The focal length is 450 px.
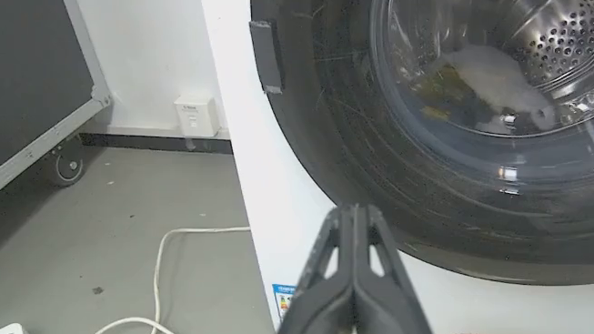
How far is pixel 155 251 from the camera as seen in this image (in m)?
0.937

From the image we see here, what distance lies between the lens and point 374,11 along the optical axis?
39.2cm

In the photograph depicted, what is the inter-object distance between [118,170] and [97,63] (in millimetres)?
276

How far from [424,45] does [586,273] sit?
27.3 cm

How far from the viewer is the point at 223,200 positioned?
1053 millimetres

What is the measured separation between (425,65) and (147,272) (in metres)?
0.690

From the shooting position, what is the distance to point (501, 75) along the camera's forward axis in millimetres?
409

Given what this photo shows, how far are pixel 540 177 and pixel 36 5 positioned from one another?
41.12 inches

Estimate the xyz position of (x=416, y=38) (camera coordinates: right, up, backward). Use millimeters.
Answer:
(111, 120, -412)

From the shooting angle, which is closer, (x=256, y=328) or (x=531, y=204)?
(x=531, y=204)

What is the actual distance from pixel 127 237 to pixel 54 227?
20.0 cm

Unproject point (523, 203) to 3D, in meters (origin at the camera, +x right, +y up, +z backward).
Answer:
(0.217, -0.035, -0.402)

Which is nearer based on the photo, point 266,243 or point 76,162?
point 266,243

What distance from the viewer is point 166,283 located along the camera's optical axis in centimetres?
85.3

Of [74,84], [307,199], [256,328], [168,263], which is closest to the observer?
[307,199]

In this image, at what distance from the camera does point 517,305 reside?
511 millimetres

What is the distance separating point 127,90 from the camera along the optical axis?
3.996ft

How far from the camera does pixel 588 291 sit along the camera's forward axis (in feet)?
1.537

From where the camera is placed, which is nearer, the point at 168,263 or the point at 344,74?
the point at 344,74

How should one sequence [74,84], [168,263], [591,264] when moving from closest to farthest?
[591,264]
[168,263]
[74,84]

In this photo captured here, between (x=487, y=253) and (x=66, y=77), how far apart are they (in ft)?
3.385

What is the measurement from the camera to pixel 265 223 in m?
0.551

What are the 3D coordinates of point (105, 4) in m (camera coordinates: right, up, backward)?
(-0.438, 0.372, -1.097)
